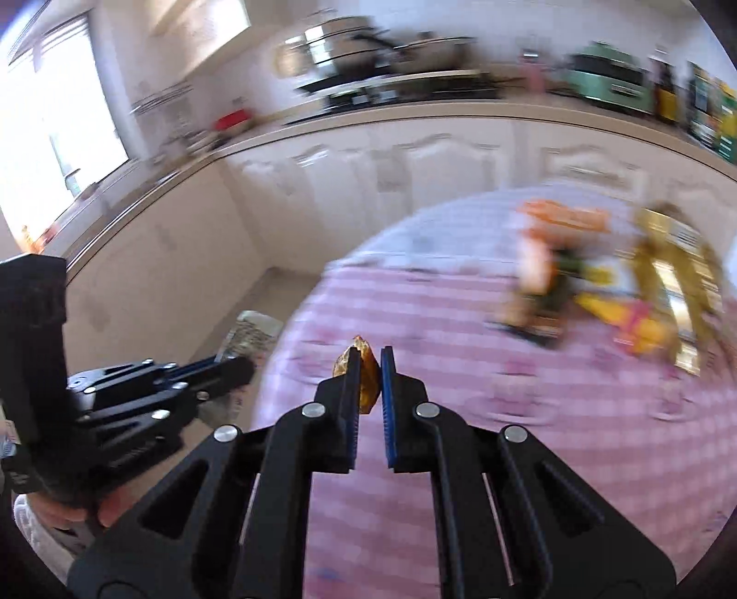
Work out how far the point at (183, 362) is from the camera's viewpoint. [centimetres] The point at (183, 362) is at a depth of 108.3 cm.
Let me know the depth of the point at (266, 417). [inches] The estimated depth of the point at (266, 417) from the camera is 7.5 in.
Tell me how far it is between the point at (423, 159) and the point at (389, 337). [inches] A string stretched from the point at (423, 159) to the point at (389, 337) would measure 25.2 in.
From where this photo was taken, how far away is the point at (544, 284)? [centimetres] Relative to the camera, the point at (544, 284) sits at a depth of 19.2 cm.
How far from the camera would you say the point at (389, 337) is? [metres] The distance from the camera to the point at (389, 337) is 0.225 m.
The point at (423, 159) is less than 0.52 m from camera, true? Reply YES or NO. NO
